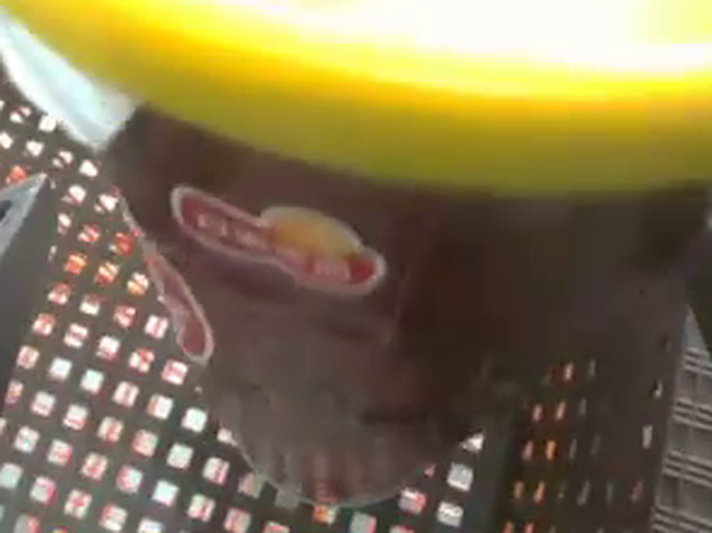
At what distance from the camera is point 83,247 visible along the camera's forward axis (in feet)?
0.825

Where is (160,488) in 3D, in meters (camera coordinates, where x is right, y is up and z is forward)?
(-0.056, -0.064, 0.224)

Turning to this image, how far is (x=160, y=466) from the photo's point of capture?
0.744ft

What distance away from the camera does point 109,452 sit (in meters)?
0.228

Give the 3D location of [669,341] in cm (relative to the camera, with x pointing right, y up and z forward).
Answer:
(6.8, -1.6, 17.7)

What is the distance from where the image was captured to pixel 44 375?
23.7 cm

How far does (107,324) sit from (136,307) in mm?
10

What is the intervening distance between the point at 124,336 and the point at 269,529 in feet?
0.241

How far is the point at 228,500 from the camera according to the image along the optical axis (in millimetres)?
224

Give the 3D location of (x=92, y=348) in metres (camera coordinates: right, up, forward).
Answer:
(-0.081, -0.025, 0.240)

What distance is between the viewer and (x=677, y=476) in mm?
160

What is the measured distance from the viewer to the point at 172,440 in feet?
0.753

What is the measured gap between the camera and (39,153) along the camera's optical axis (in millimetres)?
264

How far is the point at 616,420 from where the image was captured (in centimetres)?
18.4
